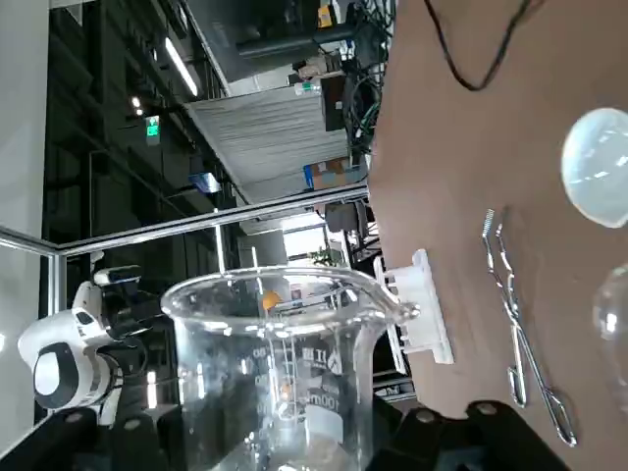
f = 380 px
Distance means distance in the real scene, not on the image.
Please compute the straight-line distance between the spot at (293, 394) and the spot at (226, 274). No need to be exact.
0.06 m.
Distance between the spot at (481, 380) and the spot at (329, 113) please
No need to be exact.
0.93 m.
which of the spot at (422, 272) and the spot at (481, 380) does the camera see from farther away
The spot at (422, 272).
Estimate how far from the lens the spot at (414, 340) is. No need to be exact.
0.74 m.
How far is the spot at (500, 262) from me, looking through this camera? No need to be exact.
0.42 m.
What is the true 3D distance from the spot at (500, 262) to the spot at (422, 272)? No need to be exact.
0.33 m.
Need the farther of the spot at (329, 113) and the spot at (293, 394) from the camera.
The spot at (329, 113).
